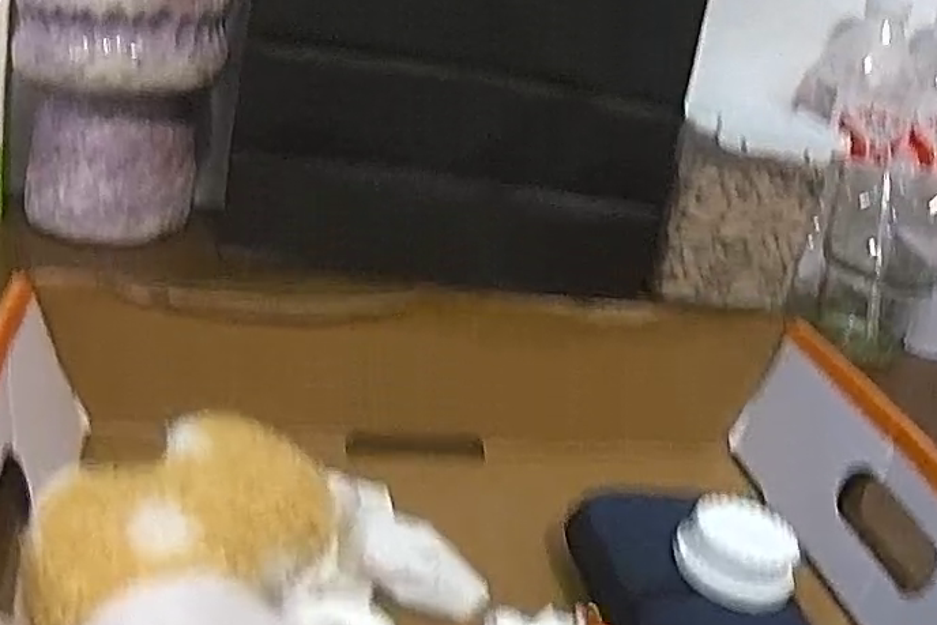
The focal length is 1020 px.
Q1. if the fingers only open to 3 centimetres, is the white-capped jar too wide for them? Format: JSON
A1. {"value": true}

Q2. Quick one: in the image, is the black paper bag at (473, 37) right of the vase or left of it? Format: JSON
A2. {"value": "right"}

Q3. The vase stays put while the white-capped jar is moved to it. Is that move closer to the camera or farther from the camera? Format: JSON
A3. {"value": "farther"}

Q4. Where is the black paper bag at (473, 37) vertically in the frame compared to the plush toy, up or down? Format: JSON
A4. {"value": "up"}

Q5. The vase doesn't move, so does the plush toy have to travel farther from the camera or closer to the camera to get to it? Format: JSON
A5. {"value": "farther"}

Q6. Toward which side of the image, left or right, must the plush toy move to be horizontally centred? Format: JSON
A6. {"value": "right"}

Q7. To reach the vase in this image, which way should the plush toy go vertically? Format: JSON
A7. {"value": "up"}

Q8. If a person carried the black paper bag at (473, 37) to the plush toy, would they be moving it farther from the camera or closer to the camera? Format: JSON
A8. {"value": "closer"}

